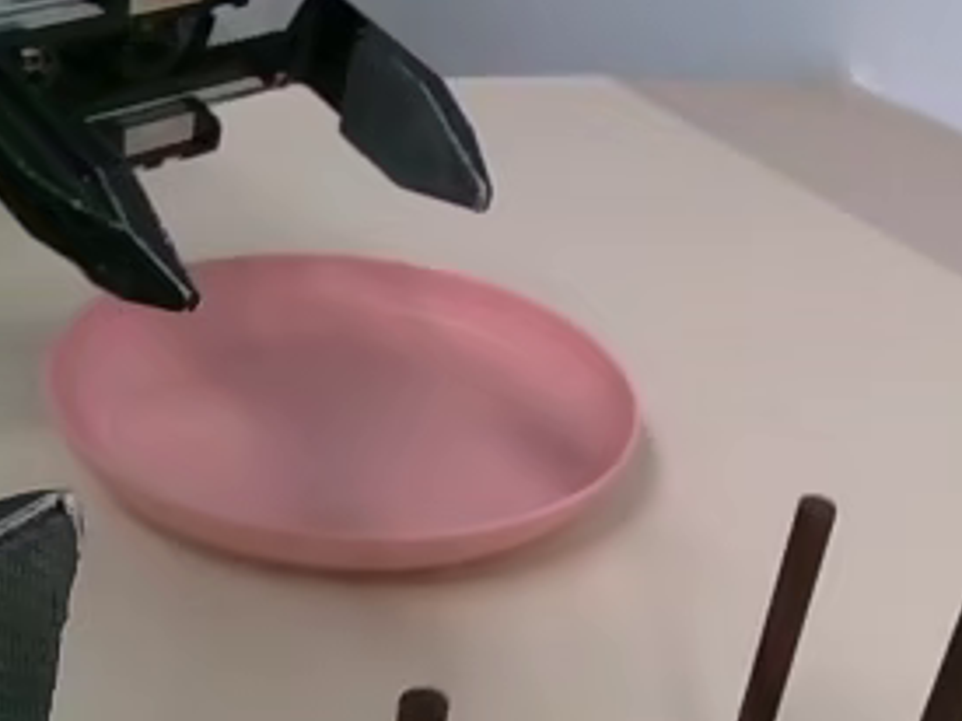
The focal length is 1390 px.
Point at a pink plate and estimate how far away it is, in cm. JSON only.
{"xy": [358, 421], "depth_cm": 44.8}
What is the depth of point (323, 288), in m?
0.50
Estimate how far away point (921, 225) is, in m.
0.70
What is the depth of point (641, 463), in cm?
45.7
